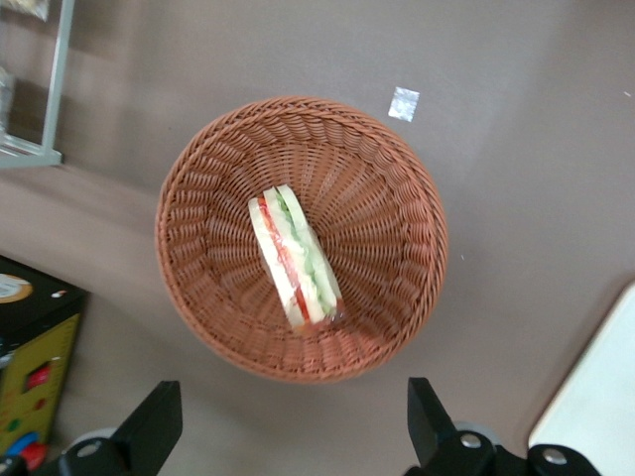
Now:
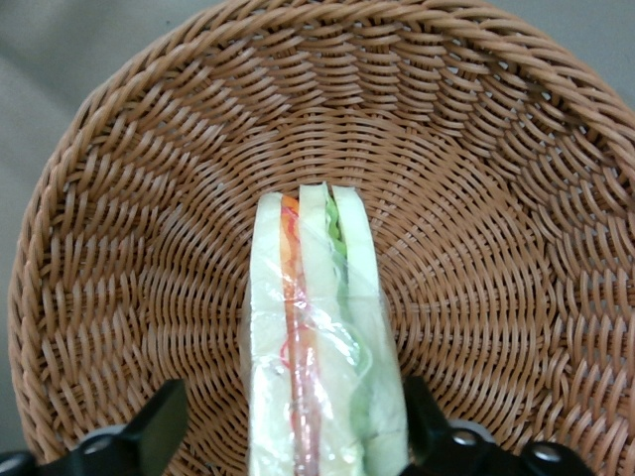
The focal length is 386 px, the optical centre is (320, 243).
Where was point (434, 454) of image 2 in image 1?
on the gripper
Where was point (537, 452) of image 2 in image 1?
on the gripper
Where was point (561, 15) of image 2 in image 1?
[356, 61]
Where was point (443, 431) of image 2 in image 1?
on the gripper
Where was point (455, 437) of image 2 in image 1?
on the gripper
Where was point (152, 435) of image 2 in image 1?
on the gripper
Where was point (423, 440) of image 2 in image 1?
on the gripper
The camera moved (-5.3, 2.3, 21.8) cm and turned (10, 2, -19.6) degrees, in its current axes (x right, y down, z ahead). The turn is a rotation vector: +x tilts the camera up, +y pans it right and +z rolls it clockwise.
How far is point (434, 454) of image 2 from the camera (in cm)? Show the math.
Match in image 1: it moves with the camera, so can't triangulate
Depth by eye ≈ 10.0 cm
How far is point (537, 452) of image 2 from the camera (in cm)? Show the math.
Match in image 1: it moves with the camera, so can't triangulate
Depth by eye ≈ 9.7 cm
